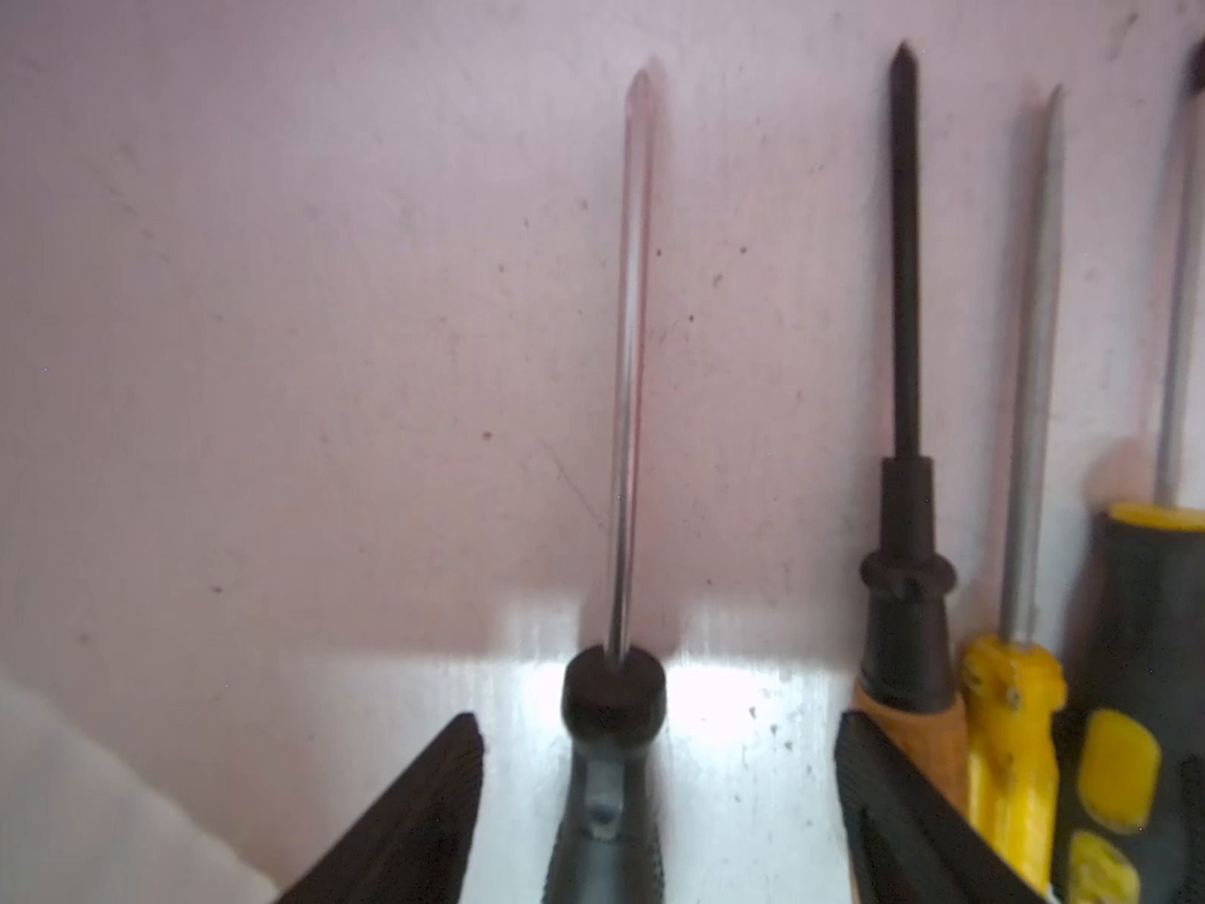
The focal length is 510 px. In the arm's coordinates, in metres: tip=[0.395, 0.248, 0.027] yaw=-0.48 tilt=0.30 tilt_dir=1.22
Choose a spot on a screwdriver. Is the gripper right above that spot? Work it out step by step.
Screwdriver: pixel (613, 693)
Going straight down, the gripper lands at: (678, 693)
Offset right in the picture ≈ -0.011 m
Offset up in the picture ≈ 0.011 m
Picture right, in the arm's axes = (cos(yaw), sin(yaw)) = (cos(-0.48), sin(-0.48)) = (0.887, -0.462)
Picture up, in the arm's axes = (-sin(yaw), cos(yaw)) = (0.462, 0.887)
Move = offset right × picture right + offset up × picture up = -0.011 × (0.887, -0.462) + 0.011 × (0.462, 0.887) = (-0.005, 0.015) m
Target = tip + move = (0.395, 0.248) + (-0.005, 0.015) = (0.390, 0.263) m
Distance to move = √((-0.005)² + 0.015²) = 0.016 m
Lined up (within 0.02 m)? 0.016 < 0.02, so yes
